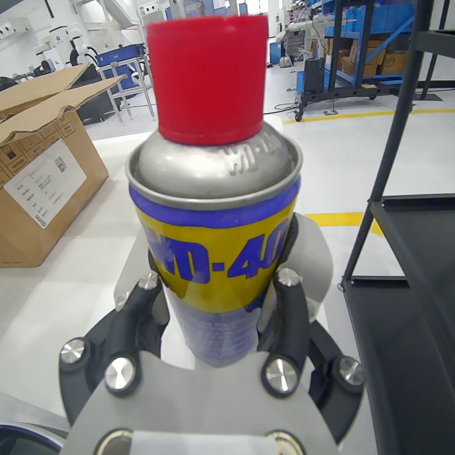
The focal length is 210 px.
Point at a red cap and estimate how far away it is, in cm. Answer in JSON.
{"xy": [208, 72], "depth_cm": 5.1}
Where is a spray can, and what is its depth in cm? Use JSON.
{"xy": [213, 200], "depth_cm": 6.0}
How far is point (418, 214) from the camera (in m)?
0.485
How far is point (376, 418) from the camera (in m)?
0.490
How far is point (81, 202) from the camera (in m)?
0.363
